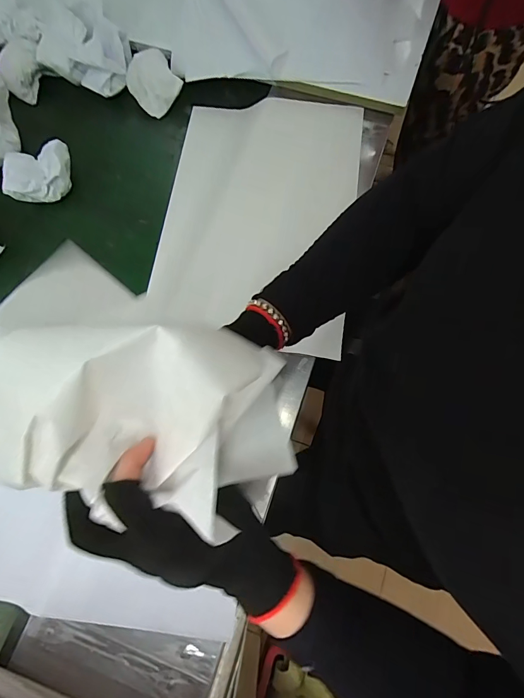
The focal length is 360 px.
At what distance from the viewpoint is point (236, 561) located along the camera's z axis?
0.246 meters

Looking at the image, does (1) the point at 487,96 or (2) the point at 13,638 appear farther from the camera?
(1) the point at 487,96

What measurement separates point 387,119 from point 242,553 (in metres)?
0.725

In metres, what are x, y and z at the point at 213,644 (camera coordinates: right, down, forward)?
(-0.058, 0.349, 0.423)

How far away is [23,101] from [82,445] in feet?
2.697

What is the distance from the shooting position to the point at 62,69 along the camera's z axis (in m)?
0.680

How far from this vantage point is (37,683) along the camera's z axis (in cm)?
40.7

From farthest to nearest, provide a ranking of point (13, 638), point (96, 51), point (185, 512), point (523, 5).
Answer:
point (523, 5) > point (96, 51) > point (13, 638) > point (185, 512)

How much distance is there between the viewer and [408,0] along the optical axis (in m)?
0.759

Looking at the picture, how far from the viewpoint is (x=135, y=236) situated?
0.627 meters

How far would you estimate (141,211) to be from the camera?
636 millimetres

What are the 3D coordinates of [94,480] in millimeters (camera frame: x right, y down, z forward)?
(-104, 81, 221)

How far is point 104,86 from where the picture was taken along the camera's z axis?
686mm

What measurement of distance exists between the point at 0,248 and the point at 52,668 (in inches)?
23.72

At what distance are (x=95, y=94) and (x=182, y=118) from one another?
171 millimetres

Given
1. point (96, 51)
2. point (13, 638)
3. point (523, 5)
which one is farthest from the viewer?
point (523, 5)

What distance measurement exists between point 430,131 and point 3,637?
1202 mm

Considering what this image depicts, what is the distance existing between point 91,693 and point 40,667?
0.233 ft

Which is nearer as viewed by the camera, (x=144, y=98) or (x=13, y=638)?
(x=13, y=638)

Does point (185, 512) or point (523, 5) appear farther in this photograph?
point (523, 5)

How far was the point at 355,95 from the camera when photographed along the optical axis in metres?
0.626

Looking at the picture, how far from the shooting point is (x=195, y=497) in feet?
0.674

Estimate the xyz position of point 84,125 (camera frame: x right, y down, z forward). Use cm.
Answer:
(-33.8, -42.7, 68.3)
